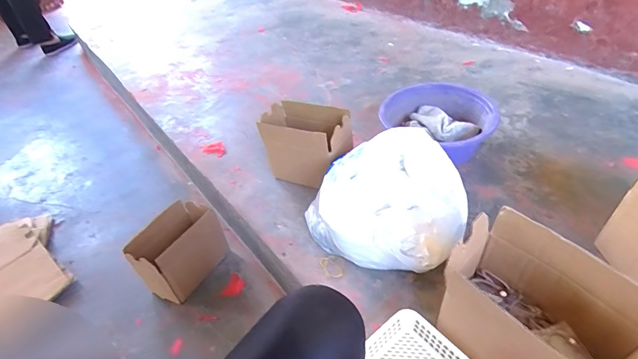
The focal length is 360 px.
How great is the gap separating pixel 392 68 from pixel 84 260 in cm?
123.6

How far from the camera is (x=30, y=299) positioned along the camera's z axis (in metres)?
1.040

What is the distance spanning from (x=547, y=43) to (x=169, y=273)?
1422mm

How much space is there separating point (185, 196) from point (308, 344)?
1040 millimetres

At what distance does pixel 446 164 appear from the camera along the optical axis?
75.4 cm

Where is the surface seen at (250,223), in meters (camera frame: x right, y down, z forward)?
(-0.169, 0.108, 0.901)

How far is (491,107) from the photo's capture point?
921 millimetres

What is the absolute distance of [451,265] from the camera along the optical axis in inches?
20.71

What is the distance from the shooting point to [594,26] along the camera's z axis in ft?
3.765

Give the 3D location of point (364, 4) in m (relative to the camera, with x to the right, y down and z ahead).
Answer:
(0.233, -0.903, 1.875)

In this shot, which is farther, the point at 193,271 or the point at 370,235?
the point at 193,271

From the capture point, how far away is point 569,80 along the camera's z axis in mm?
1187

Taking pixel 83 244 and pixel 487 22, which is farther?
pixel 487 22

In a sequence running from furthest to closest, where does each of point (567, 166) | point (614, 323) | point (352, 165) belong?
point (567, 166)
point (352, 165)
point (614, 323)

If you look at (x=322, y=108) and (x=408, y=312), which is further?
(x=322, y=108)

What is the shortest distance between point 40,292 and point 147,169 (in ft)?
1.845

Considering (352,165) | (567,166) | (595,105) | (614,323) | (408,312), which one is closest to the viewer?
(614,323)

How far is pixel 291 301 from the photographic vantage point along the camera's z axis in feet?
1.383

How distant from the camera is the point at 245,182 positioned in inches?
39.62

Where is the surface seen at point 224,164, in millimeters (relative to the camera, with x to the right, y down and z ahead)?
(-278, -44, 1073)

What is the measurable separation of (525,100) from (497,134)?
0.219 meters

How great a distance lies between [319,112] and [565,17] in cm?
95.7

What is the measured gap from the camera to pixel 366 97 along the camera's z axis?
1248mm
